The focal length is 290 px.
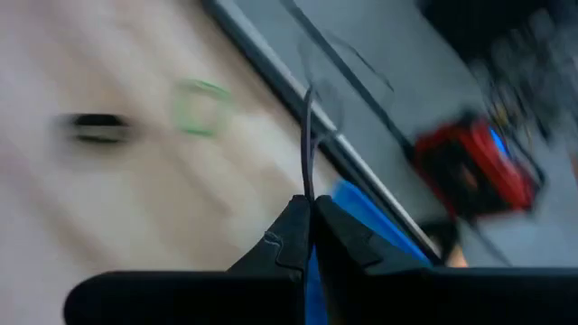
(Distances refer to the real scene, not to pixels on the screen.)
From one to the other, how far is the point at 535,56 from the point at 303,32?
1.829 meters

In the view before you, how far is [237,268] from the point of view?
5.9 cm

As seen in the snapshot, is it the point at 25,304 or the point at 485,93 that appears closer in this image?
the point at 25,304

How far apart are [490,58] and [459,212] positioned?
1374mm

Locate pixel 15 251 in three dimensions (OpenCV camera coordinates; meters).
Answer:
(-0.194, 0.065, 0.208)

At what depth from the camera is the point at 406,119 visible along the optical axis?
170.2 cm

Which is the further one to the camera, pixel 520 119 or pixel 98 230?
pixel 520 119

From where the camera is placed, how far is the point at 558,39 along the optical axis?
6.710 feet

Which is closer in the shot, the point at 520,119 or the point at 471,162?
the point at 471,162

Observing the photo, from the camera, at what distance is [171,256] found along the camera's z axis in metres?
0.245

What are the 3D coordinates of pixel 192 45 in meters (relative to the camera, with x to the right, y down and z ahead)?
(-0.104, -0.127, 0.325)

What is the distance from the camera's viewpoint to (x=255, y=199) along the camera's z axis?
0.291m

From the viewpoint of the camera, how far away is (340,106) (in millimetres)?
1533

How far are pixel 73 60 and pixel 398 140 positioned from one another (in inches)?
61.60

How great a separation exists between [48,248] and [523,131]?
108.34 inches

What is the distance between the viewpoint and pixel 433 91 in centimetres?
190.5

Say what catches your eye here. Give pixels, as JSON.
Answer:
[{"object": "thin dark band", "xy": [307, 145]}]

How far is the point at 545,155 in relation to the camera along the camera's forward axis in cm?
216.3
